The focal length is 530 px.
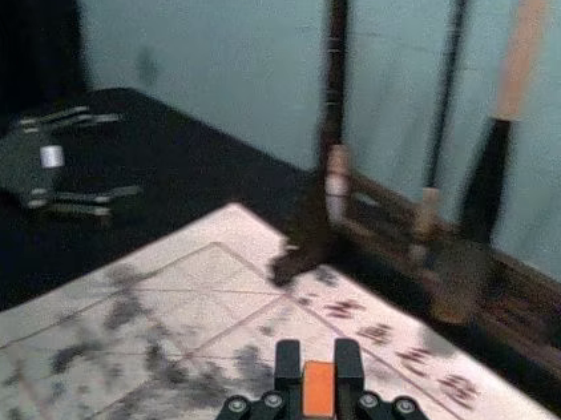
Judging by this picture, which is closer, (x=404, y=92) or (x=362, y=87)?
(x=404, y=92)

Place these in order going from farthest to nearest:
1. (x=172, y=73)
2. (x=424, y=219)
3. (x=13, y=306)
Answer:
1. (x=172, y=73)
2. (x=13, y=306)
3. (x=424, y=219)

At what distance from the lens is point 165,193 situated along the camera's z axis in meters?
0.58

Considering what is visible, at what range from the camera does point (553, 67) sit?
1.217ft

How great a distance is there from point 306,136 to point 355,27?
0.478 ft

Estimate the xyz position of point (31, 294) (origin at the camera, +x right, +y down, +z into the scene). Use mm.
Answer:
(-210, 71, 448)

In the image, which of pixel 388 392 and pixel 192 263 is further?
pixel 192 263

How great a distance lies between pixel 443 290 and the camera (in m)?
0.32

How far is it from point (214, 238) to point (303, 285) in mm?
109

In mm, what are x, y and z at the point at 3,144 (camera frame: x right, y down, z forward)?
(-195, -47, 370)

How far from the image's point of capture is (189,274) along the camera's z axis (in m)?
0.47

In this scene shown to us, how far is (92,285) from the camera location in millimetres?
457

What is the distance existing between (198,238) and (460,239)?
0.28 metres

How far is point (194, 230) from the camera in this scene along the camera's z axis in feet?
1.71

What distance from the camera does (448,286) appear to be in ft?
1.04

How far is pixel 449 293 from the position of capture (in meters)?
0.32

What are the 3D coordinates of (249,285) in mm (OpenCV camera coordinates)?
(-27, 64, 453)

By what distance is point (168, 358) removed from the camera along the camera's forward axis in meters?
0.39

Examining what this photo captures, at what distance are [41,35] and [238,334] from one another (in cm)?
69.6

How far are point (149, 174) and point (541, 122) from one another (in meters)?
0.42

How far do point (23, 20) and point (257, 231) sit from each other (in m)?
0.60

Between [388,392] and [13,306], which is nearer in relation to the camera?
[388,392]

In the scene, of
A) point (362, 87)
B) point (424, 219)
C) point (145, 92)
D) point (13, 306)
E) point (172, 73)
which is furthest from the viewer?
point (145, 92)
